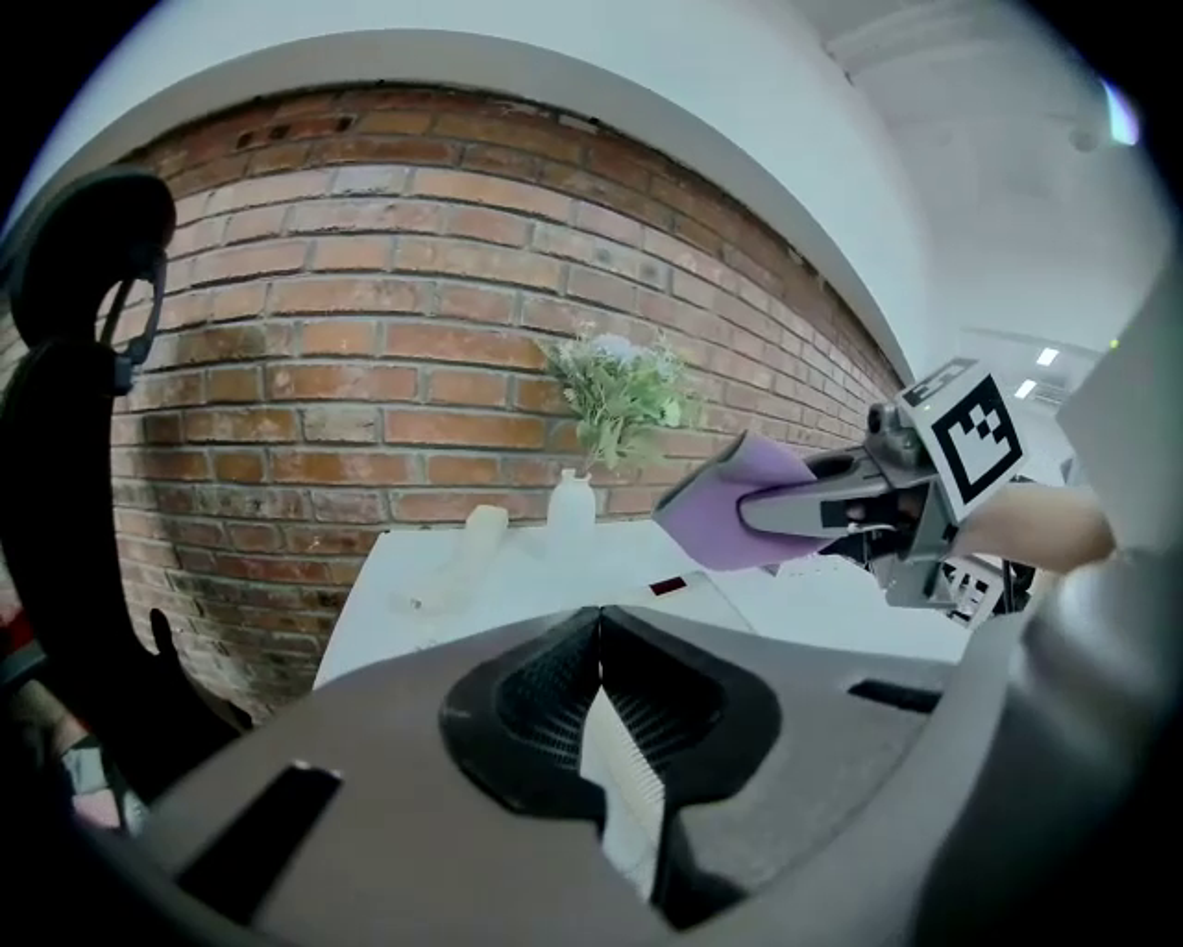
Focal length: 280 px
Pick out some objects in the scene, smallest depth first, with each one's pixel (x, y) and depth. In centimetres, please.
- green flower bouquet: [621, 393], 32.8 cm
- white vase: [572, 509], 33.9 cm

